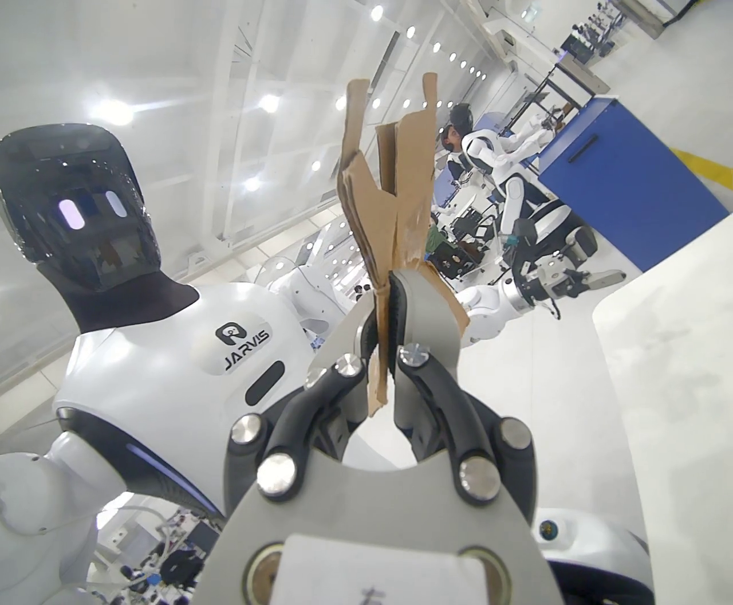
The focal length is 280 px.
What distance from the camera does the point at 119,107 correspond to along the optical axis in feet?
10.28

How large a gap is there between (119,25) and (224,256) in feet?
11.79

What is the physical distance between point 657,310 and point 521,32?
7228mm

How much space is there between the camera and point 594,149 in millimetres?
1119

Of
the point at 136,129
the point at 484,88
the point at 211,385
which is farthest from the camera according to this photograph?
the point at 484,88

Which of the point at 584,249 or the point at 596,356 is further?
the point at 596,356

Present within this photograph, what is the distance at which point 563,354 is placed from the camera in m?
1.60

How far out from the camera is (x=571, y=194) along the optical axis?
1236 mm

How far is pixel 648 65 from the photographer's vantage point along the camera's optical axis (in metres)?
3.20

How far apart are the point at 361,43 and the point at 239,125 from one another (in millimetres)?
2619

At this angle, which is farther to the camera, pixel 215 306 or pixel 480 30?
pixel 480 30

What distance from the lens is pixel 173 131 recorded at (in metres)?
3.77

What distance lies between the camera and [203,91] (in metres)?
3.68

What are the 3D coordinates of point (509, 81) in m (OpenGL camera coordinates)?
(2.828, 4.402, -5.633)

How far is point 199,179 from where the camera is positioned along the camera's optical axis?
4474mm

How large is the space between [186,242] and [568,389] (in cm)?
609.2

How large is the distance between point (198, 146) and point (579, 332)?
5.37 meters

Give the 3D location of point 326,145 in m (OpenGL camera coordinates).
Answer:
(-1.007, 2.996, -5.629)

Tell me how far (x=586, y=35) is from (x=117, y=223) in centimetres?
698.2

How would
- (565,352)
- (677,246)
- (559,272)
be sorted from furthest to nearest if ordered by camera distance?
(565,352)
(677,246)
(559,272)

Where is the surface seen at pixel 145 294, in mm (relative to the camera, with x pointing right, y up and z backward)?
(-322, -8, -362)

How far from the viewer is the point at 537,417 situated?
144.3cm

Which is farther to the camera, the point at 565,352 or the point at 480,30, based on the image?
the point at 480,30
